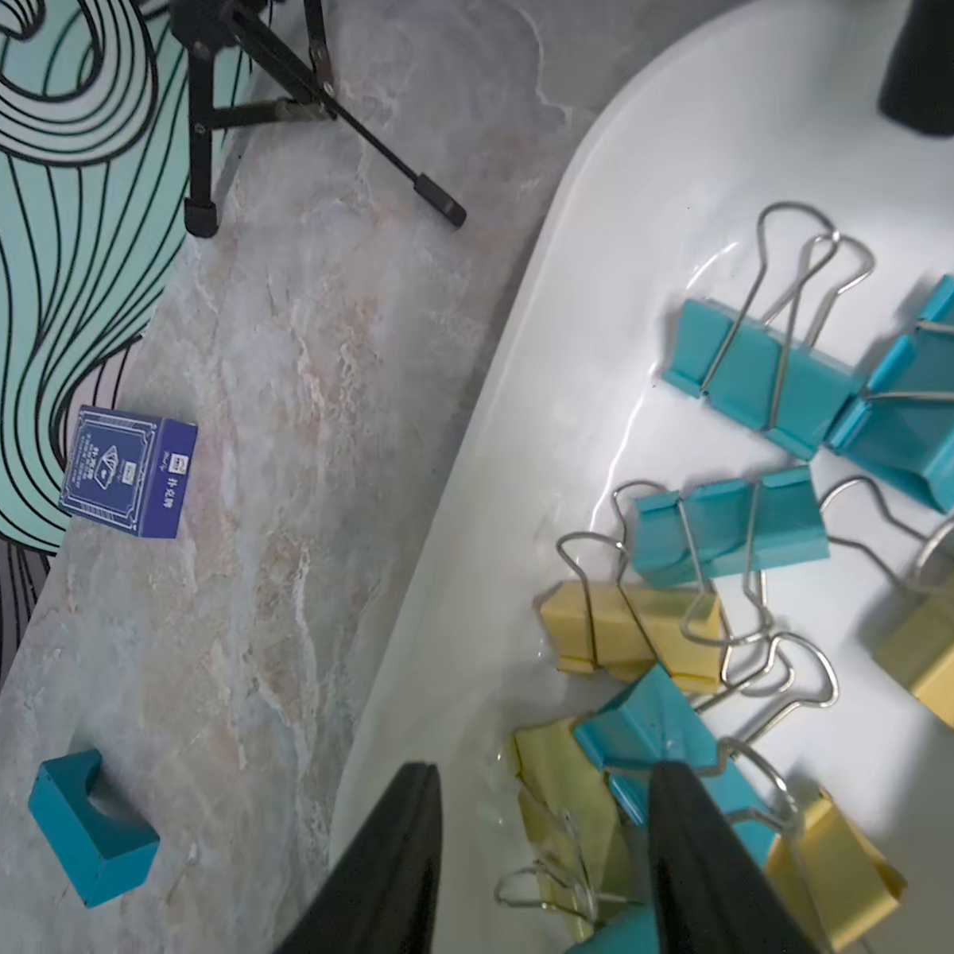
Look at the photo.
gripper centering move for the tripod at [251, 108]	left 142 mm, up 125 mm
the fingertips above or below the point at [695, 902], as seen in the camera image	above
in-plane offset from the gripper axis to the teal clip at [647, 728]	right 30 mm, down 36 mm
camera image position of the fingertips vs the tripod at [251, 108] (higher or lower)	lower
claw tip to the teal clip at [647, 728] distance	64 mm
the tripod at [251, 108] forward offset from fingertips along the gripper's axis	249 mm
